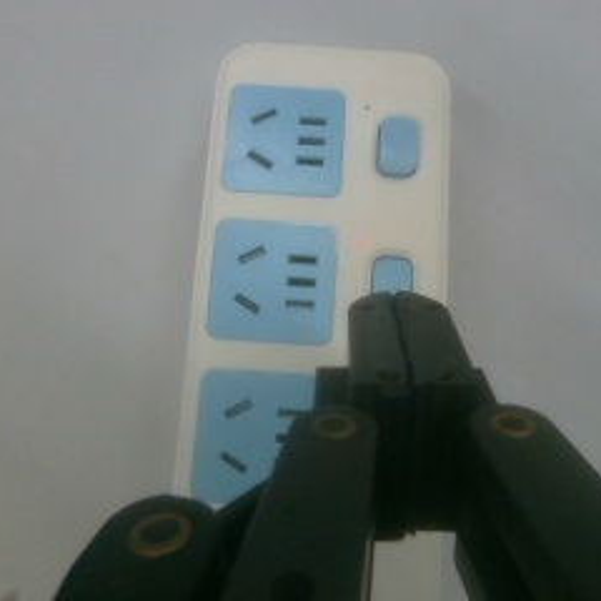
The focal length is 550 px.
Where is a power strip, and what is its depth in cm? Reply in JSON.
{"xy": [324, 204], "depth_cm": 15.6}
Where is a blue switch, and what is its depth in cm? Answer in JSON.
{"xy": [399, 128], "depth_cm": 16.1}
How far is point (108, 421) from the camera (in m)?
0.170
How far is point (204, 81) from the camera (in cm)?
19.3
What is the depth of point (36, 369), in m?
0.172
